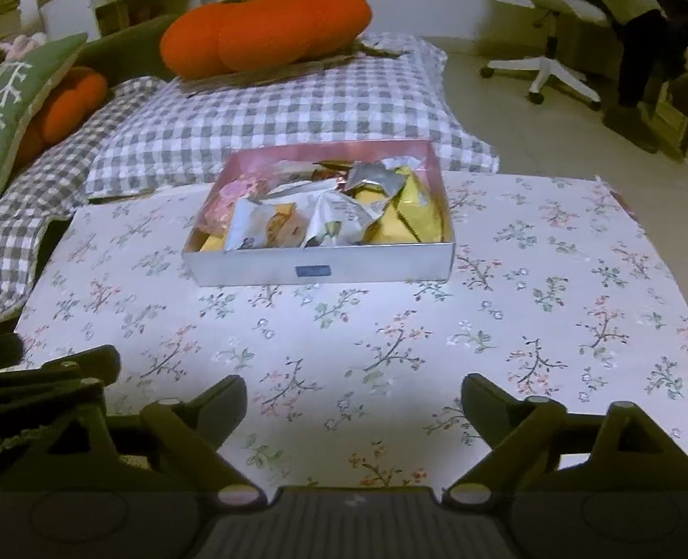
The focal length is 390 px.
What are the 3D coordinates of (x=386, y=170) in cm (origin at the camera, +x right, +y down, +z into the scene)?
(4.1, -10.6, 37.3)

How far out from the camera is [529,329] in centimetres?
31.1

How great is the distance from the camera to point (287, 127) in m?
0.48

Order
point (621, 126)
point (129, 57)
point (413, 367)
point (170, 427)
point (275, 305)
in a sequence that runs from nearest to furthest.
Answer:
point (170, 427)
point (413, 367)
point (275, 305)
point (129, 57)
point (621, 126)

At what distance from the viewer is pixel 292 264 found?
0.35 meters

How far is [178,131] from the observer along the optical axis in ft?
1.61

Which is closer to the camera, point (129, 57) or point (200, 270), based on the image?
point (200, 270)

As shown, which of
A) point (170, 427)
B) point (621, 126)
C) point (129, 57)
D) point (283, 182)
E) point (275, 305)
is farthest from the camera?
point (621, 126)

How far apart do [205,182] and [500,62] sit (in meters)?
1.65

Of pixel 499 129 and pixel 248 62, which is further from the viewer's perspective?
pixel 499 129

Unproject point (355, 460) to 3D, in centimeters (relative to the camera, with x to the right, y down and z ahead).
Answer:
(0.8, 12.4, 25.0)

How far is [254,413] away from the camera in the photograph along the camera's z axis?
0.933ft

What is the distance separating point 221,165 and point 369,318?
1.021ft

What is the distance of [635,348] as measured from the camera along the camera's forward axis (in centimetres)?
28.3

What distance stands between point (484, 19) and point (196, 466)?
92.73 inches

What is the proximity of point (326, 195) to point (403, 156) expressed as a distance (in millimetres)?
183

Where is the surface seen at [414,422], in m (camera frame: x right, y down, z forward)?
(0.050, 0.102, 0.265)

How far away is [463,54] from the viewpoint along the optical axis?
1.86 meters

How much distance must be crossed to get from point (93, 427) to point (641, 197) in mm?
1379

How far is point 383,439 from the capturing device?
0.26m

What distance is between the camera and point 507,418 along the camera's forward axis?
9.5 cm

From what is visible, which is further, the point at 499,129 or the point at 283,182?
the point at 499,129

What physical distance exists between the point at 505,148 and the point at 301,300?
1.07 metres
